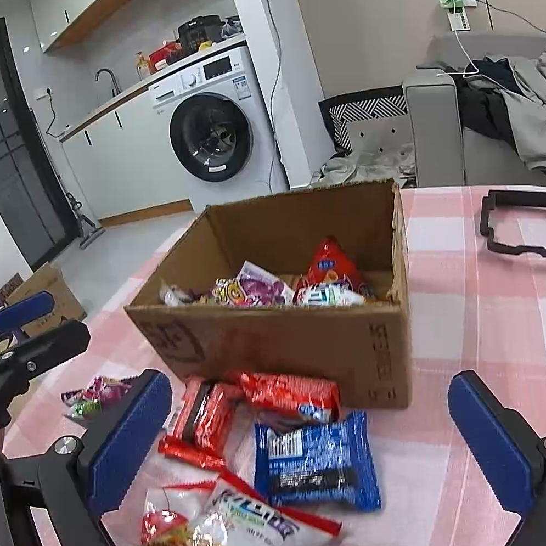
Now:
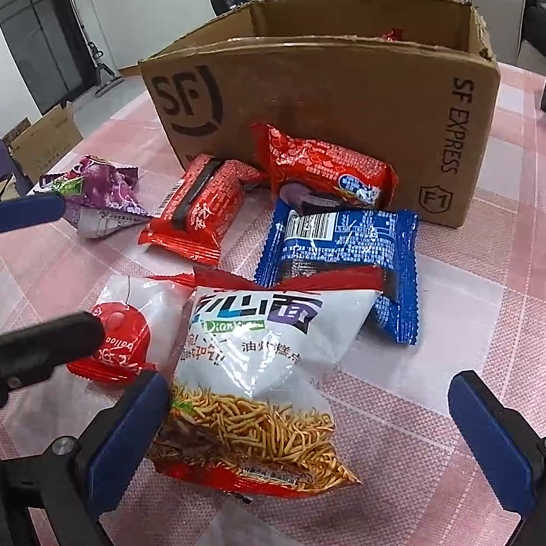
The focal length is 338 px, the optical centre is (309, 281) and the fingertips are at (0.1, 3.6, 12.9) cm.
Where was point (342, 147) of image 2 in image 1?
[297, 376]
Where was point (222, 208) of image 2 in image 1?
[220, 426]
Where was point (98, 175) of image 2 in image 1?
[111, 396]
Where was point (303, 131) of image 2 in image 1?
[267, 363]
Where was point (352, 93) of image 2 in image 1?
[295, 343]
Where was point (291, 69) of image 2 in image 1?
[246, 328]
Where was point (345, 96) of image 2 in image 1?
[291, 344]
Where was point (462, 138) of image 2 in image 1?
[389, 357]
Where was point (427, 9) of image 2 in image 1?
[353, 199]
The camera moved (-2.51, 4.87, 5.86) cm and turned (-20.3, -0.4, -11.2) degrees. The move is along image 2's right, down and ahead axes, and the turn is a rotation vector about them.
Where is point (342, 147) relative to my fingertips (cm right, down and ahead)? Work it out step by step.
Match in image 1: (297, 376)
Lens distortion: too large to triangulate
Depth: about 16.2 cm
Right of the camera: about 1.7 cm
Down from the camera: about -6.8 cm
From the fingertips = (right, down, depth) - fingertips = (1.7, -6.8, 16.2) - (0.1, 3.6, 12.9) = (1.6, -10.4, 3.3) cm
Would closing now pinch that exact spot? no
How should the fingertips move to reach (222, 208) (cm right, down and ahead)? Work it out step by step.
Match in image 1: (220, 426)
Lens distortion: too large to triangulate
Depth: about 18.5 cm
Right of the camera: about -4.9 cm
Down from the camera: about -4.2 cm
From the fingertips = (right, down, depth) - fingertips = (-4.9, -4.2, 18.5) - (0.1, 3.6, 12.9) = (-5.0, -7.8, 5.6) cm
Would closing now pinch that exact spot? no
